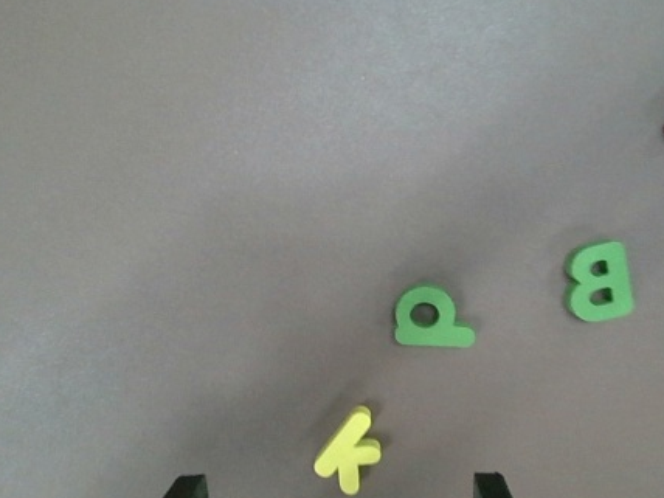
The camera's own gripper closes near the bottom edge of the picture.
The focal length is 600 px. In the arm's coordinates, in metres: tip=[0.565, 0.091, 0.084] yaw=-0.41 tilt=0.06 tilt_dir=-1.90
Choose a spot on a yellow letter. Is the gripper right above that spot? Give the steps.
Yellow letter: pixel (346, 449)
Spot straight below the gripper: (351, 381)
Offset right in the image ≈ -0.002 m
Offset up in the image ≈ -0.026 m
Image right, in the arm's axes = (cos(yaw), sin(yaw)) = (cos(-0.41), sin(-0.41)) = (0.917, -0.399)
Image up, in the arm's axes = (-sin(yaw), cos(yaw)) = (0.399, 0.917)
Move = offset right · image right + offset up · image up = -0.002 · (0.917, -0.399) + (-0.026) · (0.399, 0.917) = (-0.012, -0.023) m
Goal = tip + move = (0.565, 0.091) + (-0.012, -0.023) = (0.553, 0.068) m
Distance to move = √((-0.012)² + (-0.023)²) = 0.026 m
Lined up (within 0.02 m)? 0.026 ≥ 0.02, so no
